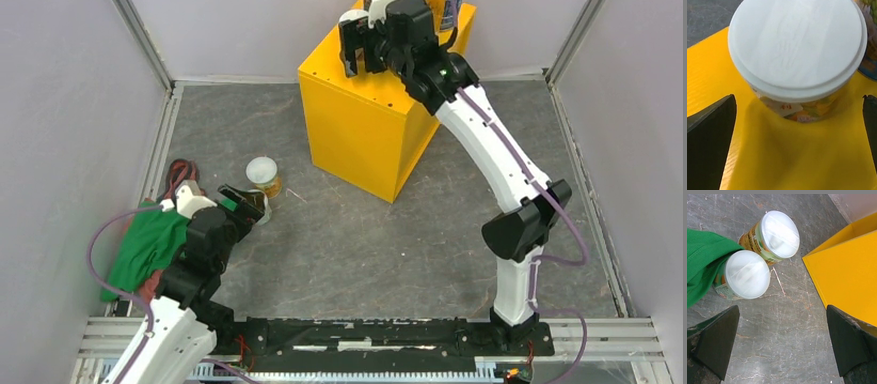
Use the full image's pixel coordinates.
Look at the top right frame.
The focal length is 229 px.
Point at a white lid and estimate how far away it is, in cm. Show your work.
Position in the image: (797, 41)
Edges: (738, 7), (850, 77)
Span in the image = √((850 − 738)² + (77 − 7)²) = 132 px
Real span ≈ 6.3 cm
Distance = focal length × real span ÷ span in the image = 229 × 6.3 ÷ 132 = 10.9 cm
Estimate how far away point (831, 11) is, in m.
0.108
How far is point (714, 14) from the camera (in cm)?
61.8
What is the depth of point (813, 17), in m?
0.107
